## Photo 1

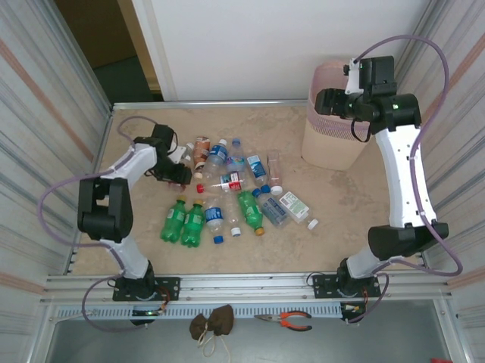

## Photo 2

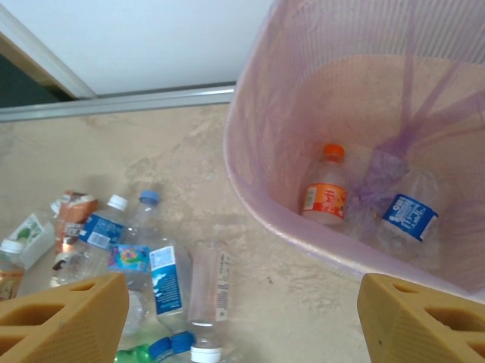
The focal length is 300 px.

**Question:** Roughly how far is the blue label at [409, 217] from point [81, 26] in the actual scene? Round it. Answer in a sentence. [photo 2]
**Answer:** The straight-line distance between the blue label at [409, 217] and point [81, 26] is 66cm.

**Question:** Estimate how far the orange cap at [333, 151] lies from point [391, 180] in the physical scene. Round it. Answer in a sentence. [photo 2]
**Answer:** Going straight from point [391, 180] to the orange cap at [333, 151] covers 10cm.

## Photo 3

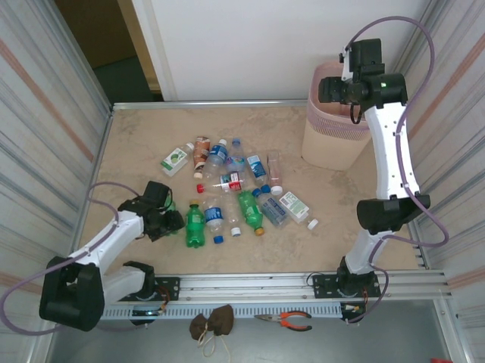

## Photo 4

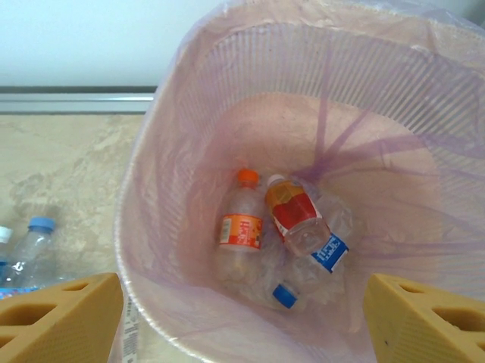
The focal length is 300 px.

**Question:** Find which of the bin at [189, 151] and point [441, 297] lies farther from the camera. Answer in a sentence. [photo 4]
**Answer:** Of the pair the bin at [189, 151] and point [441, 297], the one farther out is the bin at [189, 151].

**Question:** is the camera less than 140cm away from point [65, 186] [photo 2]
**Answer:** yes

